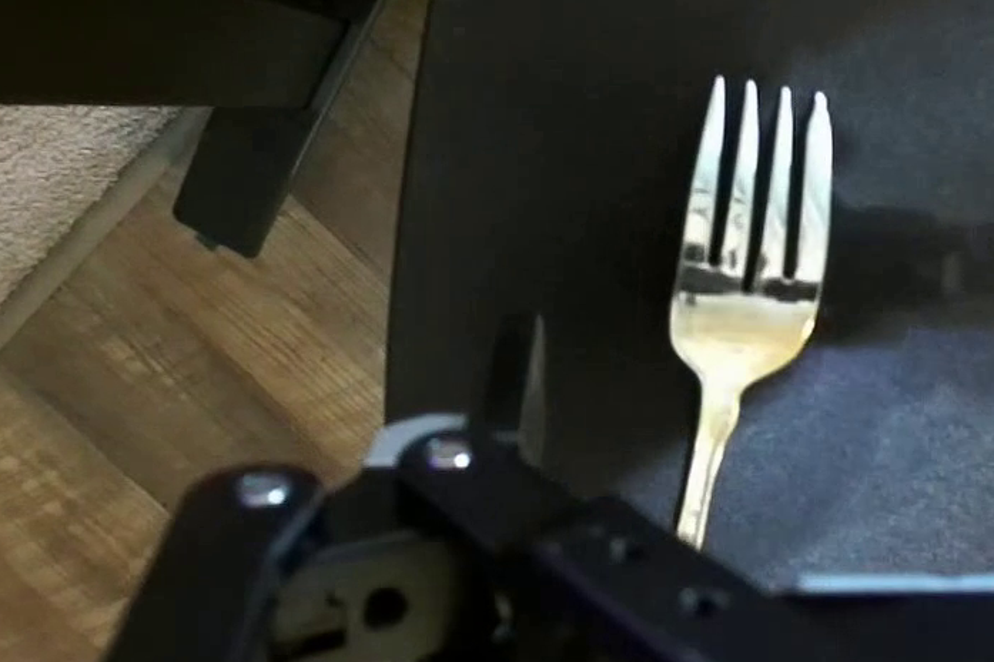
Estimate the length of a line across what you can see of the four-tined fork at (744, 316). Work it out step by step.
Physical span ≈ 2.6 cm
Endpoints: (671, 304), (813, 328)
Span in pixels = √((813 − 671)² + (328 − 304)²) = 144 px
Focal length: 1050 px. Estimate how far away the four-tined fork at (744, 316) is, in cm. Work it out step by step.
Distance = focal length × physical span ÷ span in pixels = 1050 × 2.6 ÷ 144 = 19.0 cm
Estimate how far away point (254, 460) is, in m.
1.02
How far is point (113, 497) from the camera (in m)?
1.03
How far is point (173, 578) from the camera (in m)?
0.10
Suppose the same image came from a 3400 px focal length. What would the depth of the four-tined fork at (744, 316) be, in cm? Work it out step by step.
Distance = focal length × physical span ÷ span in pixels = 3400 × 2.6 ÷ 144 = 61.4 cm
